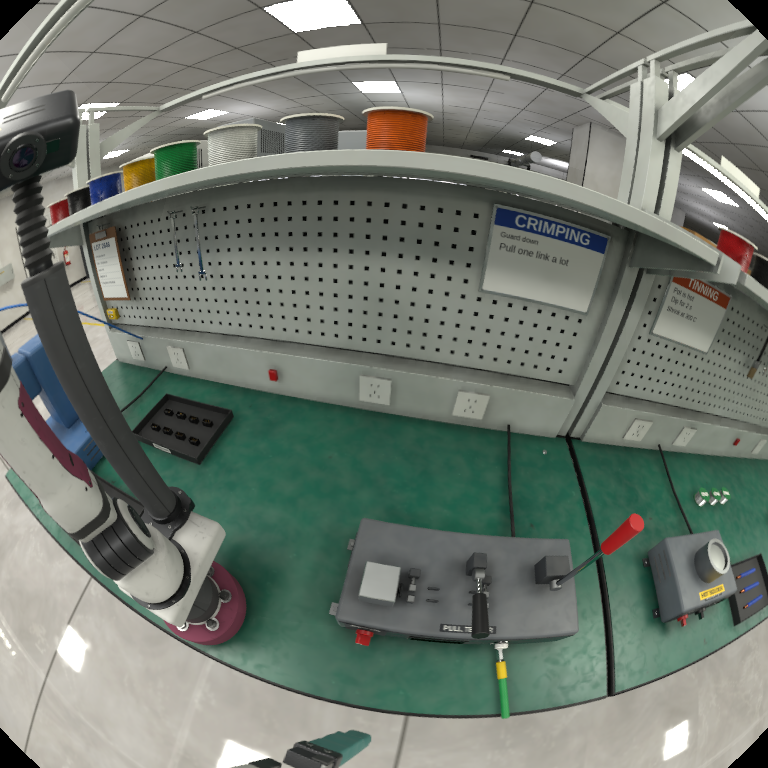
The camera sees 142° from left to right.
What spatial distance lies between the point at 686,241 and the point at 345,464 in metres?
0.804

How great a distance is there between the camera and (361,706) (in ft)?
1.004

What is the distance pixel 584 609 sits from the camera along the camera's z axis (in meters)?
0.422

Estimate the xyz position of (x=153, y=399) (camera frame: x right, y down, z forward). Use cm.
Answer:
(-77.7, 5.2, 84.7)

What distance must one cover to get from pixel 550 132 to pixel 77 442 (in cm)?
683.6

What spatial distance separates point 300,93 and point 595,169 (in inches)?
174.43

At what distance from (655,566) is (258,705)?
137.7 centimetres

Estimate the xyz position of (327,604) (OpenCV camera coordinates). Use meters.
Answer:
(-0.102, 0.398, 0.457)

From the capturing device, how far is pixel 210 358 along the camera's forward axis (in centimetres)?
88.5

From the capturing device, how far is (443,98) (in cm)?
321.6

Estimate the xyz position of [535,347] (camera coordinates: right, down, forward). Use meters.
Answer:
(0.382, -0.092, 0.716)

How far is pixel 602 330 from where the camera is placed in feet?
2.056

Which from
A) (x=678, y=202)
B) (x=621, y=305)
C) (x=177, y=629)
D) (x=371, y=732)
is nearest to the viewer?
(x=177, y=629)

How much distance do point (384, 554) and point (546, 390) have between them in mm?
590

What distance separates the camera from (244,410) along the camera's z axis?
848mm

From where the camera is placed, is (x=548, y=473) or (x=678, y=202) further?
(x=678, y=202)

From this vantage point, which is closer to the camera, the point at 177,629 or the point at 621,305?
the point at 177,629

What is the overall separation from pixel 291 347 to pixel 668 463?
130.3cm

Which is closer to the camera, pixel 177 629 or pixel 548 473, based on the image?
pixel 177 629

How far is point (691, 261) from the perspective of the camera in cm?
31.2

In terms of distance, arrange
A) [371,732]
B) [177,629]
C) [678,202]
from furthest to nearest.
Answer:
[678,202] > [371,732] > [177,629]

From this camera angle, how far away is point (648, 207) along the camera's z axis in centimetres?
42.2

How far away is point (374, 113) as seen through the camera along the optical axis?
0.332m
